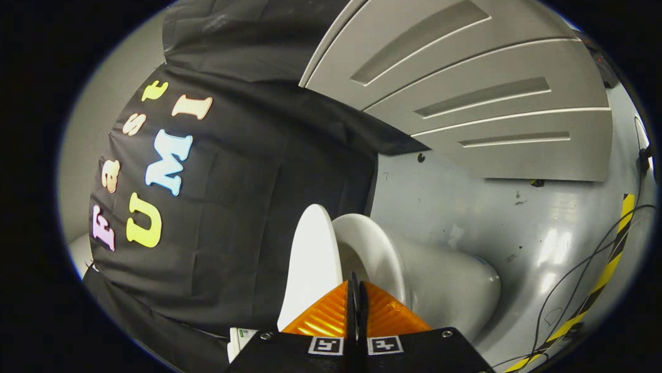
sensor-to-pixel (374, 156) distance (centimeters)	117.3
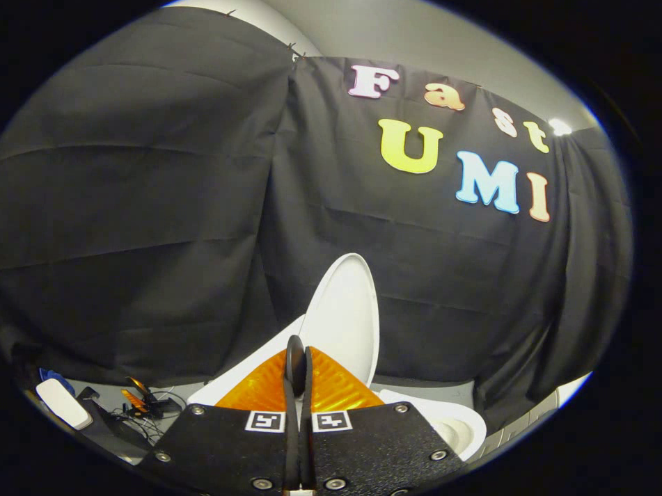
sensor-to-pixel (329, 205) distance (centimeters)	108.2
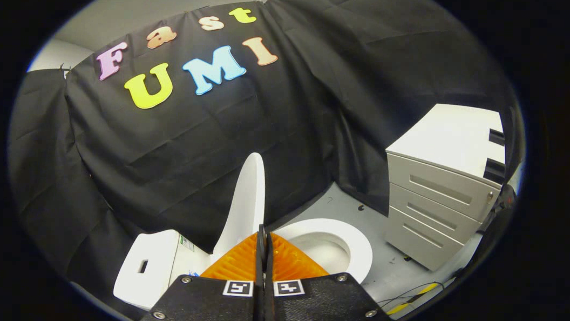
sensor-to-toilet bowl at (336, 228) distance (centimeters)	42.6
